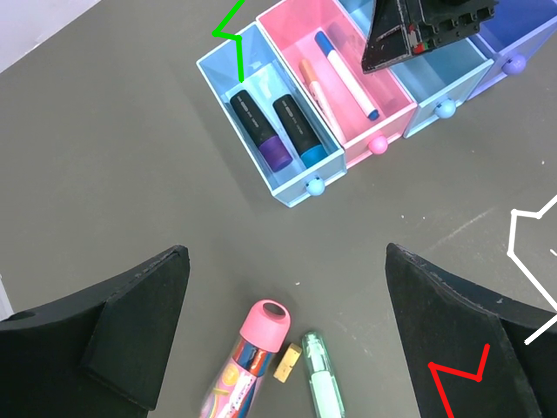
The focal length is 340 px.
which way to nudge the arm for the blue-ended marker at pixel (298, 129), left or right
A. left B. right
B
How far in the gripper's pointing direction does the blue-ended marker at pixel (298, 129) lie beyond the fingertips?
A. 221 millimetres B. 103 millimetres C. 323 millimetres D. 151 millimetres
A
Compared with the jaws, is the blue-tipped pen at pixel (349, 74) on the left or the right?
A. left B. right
B
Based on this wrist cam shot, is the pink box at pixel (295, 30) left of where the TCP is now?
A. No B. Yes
A
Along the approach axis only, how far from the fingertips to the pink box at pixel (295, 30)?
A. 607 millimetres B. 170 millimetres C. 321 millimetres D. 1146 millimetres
C
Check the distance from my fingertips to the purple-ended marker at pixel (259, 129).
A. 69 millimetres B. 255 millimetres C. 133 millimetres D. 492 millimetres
B
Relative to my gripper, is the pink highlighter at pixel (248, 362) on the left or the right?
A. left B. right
A
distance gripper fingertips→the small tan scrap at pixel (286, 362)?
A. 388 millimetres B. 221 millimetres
B
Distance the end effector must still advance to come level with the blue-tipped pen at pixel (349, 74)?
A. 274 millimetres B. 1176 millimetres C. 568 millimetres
A
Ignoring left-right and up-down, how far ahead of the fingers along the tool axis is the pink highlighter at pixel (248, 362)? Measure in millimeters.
13 millimetres.
